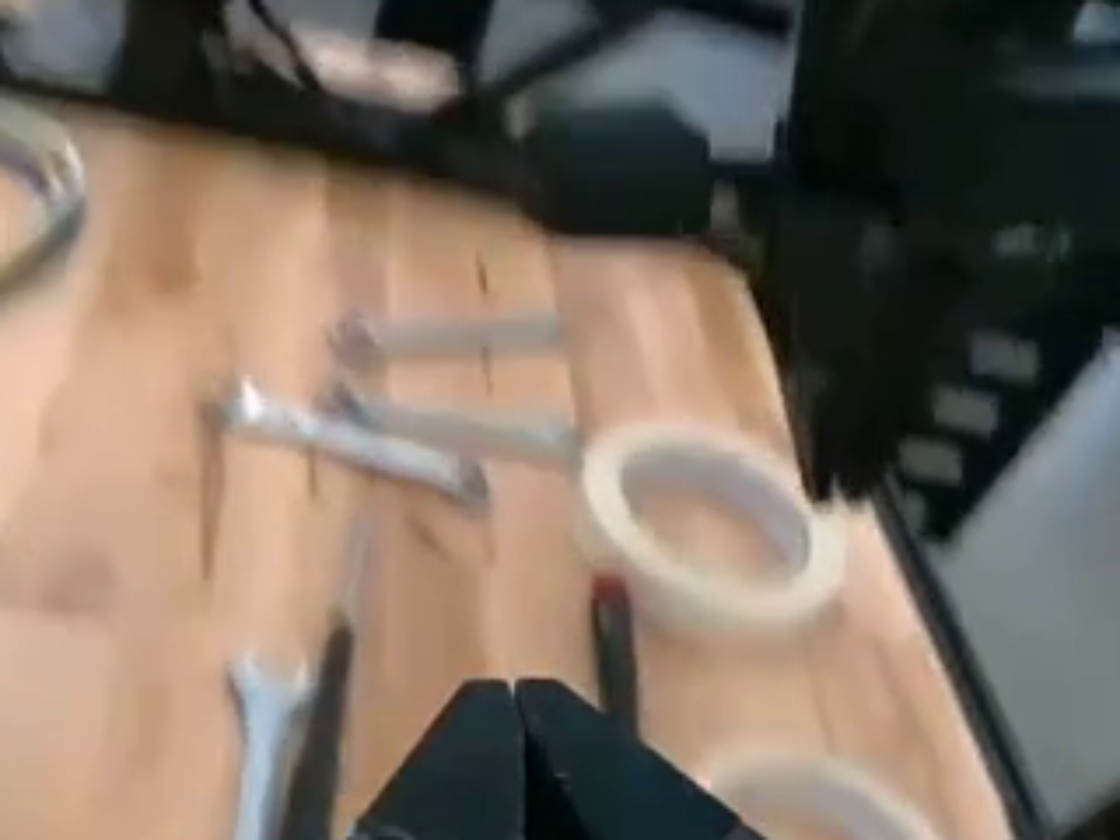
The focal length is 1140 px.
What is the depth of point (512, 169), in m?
0.649
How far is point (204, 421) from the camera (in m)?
0.454
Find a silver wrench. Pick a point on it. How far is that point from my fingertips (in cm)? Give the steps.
Where the fingertips would meet: at (517, 738), depth ≈ 11.0 cm
Silver wrench: at (250, 411), depth ≈ 46.4 cm
Ahead = object depth − fingertip depth = 46.4 − 11.0 = 35.4 cm
Right of the fingertips ≈ -7.6 cm
Down from the fingertips ≈ -7.1 cm
Total distance = √(ahead² + right² + down²) = √(35.4² + (-7.6)² + (-7.1)²) = 36.9 cm
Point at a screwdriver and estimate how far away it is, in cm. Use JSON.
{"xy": [313, 792], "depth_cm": 34.1}
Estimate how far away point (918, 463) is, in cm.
75.8
